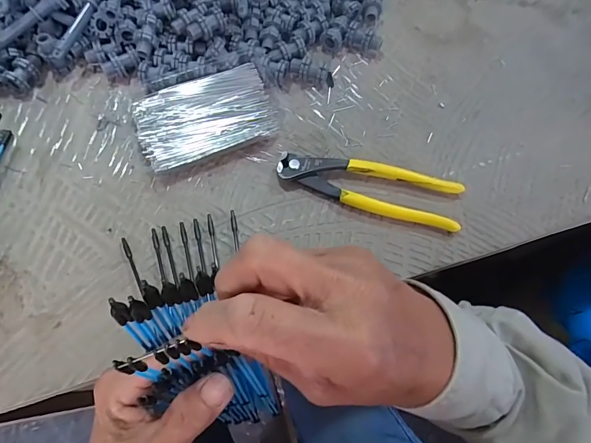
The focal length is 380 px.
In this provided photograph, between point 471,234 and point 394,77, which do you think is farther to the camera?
point 394,77

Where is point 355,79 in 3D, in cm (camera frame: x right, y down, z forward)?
(6.2, -14.8, 40.0)

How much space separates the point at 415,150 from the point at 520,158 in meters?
0.099

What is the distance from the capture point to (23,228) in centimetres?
33.3

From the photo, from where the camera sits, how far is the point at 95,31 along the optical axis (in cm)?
38.5

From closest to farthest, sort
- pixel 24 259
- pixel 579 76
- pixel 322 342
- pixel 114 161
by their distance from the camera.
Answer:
1. pixel 322 342
2. pixel 24 259
3. pixel 114 161
4. pixel 579 76

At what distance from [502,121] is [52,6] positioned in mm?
457

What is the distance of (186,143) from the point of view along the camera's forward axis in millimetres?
360

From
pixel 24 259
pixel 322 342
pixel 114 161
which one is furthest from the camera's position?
pixel 114 161

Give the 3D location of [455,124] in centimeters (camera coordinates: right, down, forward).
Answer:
(15.9, -9.6, 38.1)

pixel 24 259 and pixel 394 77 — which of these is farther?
pixel 394 77

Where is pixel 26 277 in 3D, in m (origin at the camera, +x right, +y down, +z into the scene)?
(-0.224, 0.046, 0.318)

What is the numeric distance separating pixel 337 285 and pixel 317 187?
0.205 meters

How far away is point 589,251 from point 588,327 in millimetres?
166

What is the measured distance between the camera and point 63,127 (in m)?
0.374

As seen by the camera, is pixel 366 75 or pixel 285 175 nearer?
pixel 285 175

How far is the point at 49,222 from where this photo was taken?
13.23 inches

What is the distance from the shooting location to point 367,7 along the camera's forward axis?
1.368 ft

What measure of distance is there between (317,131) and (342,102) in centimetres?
4.3

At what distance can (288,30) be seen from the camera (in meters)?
0.404

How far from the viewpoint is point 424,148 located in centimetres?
37.1

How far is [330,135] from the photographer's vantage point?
374 mm

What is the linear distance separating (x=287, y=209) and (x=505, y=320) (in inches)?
7.50
